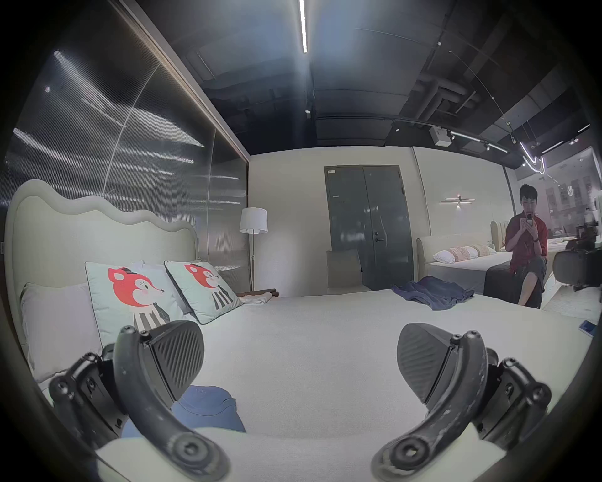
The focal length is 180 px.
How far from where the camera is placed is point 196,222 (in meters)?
1.553

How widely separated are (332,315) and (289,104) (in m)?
3.600

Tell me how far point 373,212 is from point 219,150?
100.93 inches

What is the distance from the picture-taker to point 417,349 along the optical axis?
9.8 cm

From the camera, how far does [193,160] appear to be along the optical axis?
1499mm

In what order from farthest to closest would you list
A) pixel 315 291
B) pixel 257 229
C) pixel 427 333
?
pixel 315 291, pixel 257 229, pixel 427 333

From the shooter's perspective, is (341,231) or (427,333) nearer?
(427,333)

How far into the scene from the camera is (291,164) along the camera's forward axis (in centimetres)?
301.5

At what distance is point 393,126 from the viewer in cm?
211.4

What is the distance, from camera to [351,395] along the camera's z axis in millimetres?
275

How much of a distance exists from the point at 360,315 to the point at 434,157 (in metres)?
3.802

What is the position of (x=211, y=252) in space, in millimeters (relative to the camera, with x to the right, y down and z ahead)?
(-981, 122, 1792)

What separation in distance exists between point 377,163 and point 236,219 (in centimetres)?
262.3

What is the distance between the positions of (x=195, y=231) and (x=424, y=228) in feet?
11.332

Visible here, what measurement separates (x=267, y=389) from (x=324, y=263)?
254.2 centimetres

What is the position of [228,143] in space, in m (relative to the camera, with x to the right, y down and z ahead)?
(-1.096, -1.468, 2.285)

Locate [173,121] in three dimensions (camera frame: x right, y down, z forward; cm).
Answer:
(-116.3, -109.2, 110.3)

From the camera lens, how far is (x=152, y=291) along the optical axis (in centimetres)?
51.5

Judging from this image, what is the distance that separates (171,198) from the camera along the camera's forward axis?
1191mm

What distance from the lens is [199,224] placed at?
1.616m

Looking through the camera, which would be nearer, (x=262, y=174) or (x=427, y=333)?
(x=427, y=333)

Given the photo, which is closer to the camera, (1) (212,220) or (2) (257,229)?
(1) (212,220)

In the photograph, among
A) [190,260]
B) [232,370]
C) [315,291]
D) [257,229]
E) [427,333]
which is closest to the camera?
[427,333]
